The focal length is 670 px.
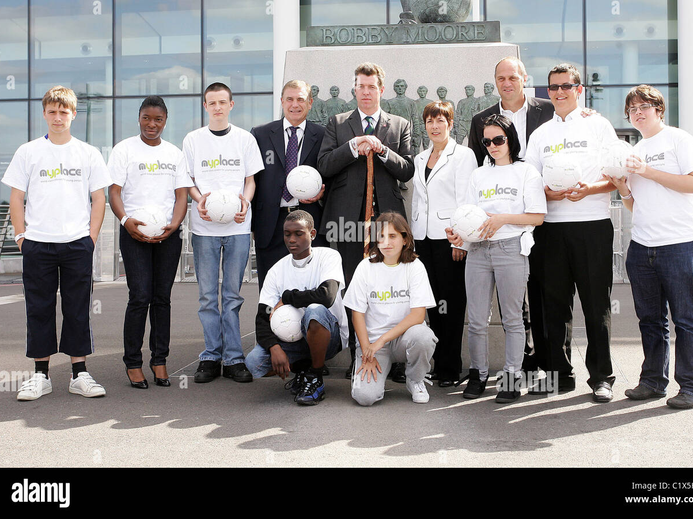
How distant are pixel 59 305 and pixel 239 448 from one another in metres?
7.53

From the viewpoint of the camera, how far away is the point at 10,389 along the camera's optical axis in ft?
15.5

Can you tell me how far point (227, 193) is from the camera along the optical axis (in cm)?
471

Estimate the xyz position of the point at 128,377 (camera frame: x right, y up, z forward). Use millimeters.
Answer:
(-1632, -881, 5038)

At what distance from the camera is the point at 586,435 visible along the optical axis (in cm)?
349

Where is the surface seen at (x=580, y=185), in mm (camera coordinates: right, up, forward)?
(1445, 457, 4118)

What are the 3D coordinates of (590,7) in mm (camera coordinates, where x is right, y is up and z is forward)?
(6179, 6392, 16904)

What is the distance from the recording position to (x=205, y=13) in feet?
59.8

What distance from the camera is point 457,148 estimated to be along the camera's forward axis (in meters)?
4.64

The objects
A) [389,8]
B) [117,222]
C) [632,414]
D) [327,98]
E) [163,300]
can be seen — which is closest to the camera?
[632,414]

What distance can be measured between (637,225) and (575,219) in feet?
1.29

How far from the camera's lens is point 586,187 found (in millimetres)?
4110

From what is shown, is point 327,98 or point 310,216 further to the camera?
point 327,98

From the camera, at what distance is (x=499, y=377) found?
4589 millimetres

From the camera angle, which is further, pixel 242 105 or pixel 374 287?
pixel 242 105

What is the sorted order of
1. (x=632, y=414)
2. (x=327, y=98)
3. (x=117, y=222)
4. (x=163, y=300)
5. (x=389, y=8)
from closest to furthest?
(x=632, y=414), (x=163, y=300), (x=327, y=98), (x=117, y=222), (x=389, y=8)

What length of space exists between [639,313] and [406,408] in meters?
1.64

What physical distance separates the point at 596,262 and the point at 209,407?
2.60m

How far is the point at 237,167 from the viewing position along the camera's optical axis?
4.94m

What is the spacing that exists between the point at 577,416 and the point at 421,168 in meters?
1.96

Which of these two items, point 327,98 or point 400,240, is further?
point 327,98

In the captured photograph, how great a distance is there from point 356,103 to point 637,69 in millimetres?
13446

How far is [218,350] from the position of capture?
200 inches
